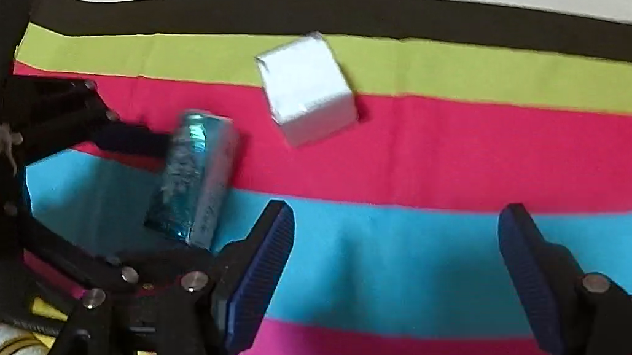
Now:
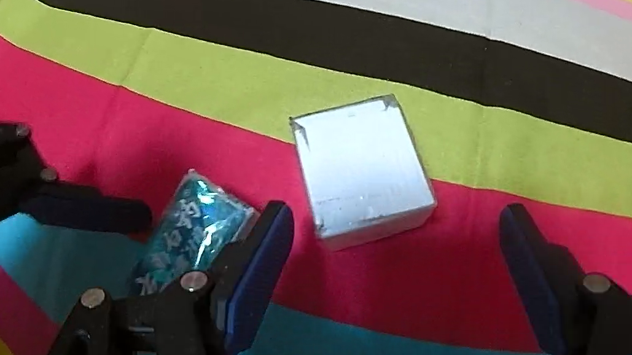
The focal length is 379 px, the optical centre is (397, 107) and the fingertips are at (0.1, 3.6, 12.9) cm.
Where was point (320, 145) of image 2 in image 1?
[273, 68]
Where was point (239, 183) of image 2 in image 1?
[226, 111]
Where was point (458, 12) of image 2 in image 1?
out of view
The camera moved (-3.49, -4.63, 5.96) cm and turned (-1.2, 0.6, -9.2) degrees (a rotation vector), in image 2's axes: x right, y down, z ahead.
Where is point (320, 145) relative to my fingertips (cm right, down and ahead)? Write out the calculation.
Match in image 1: (273, 68)
Lens distortion: small
Without the rotation = (273, 68) rotated by (1.2, -0.6, 9.2) degrees = (277, 40)
Shift in y = 40 - 145 = -105 px
Pixels from centre = 40 - 107 = -67 px
Depth = (focal length * move down - pixels from centre * move ahead) / shift = (379 * (-4.63) - (-67) * 5.96) / (-105) = (-1754.77 - (-399.32)) / (-105) = -1355.45 / (-105) = 12.9 cm
Right of the camera = (x - centre x) * depth / focal length = (320 - 397) * 12.9 / 379 = -2.6 cm
Down from the camera = (y - centre y) * depth / focal length = (145 - 107) * 12.9 / 379 = 1.3 cm
From the fingertips = (right, down, depth) - fingertips = (-2.6, 1.3, 12.9) - (0.1, 3.6, 12.9) = (-2.7, -2.3, 0.0) cm
Is that point where the fingertips would close? no
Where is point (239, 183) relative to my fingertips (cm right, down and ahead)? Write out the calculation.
Match in image 1: (226, 111)
Lens distortion: too large to triangulate
Estimated depth: about 14.9 cm
Right of the camera: about -6.7 cm
Down from the camera: about 3.2 cm
From the fingertips = (right, down, depth) - fingertips = (-6.7, 3.2, 14.9) - (0.1, 3.6, 12.9) = (-6.8, -0.4, 2.0) cm
Is that point where the fingertips would close? no
